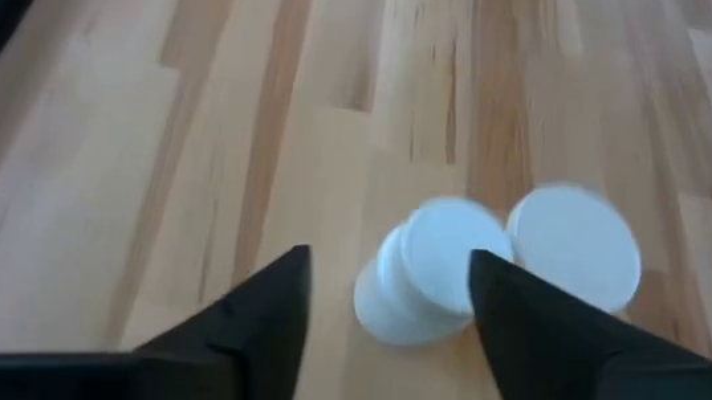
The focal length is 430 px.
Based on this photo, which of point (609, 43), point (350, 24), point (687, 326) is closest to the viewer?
point (687, 326)

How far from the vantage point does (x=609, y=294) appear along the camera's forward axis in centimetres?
13.3

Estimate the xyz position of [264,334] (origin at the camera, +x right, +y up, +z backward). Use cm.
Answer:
(-1.4, -2.1, -6.8)

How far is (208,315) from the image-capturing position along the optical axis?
6.9 cm

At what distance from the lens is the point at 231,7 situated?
245 millimetres

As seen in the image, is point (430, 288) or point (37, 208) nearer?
point (430, 288)

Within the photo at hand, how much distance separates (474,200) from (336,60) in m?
0.109

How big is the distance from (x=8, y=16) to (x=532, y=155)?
279mm

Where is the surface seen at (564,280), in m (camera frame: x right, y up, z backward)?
(0.065, -0.025, -0.133)

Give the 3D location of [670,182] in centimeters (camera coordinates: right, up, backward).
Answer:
(18.1, 1.0, -24.4)

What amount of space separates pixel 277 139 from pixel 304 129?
15 mm

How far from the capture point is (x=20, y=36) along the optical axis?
0.701ft

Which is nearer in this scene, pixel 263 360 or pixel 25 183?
pixel 263 360

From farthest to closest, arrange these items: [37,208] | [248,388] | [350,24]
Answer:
[350,24] → [37,208] → [248,388]

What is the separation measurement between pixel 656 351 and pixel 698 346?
194 millimetres

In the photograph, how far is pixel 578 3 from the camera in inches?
11.75

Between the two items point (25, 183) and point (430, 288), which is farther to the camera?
point (25, 183)

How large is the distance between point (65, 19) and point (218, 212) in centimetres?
13.8

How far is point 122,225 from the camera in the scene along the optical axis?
18.3 centimetres

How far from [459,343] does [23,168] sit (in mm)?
205

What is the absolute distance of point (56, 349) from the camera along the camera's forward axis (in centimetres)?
16.0

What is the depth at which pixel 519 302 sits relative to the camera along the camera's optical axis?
0.081 metres

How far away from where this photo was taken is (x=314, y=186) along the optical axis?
0.676 feet
